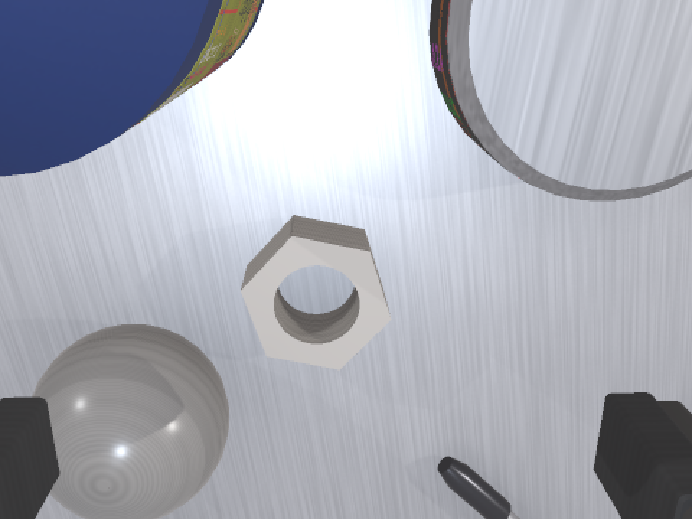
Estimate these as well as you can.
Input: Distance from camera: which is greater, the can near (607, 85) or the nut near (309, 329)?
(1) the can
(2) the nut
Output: (2)
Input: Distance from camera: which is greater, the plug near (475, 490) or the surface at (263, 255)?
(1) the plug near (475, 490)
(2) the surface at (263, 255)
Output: (1)
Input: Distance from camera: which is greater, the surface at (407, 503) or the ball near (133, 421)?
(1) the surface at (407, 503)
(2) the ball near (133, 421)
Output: (1)
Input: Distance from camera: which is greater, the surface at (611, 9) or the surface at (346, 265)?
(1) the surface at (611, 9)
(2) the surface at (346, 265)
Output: (2)
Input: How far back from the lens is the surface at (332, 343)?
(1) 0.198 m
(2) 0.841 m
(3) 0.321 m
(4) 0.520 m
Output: (1)
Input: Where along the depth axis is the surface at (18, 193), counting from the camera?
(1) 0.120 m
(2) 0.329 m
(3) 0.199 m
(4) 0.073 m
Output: (3)
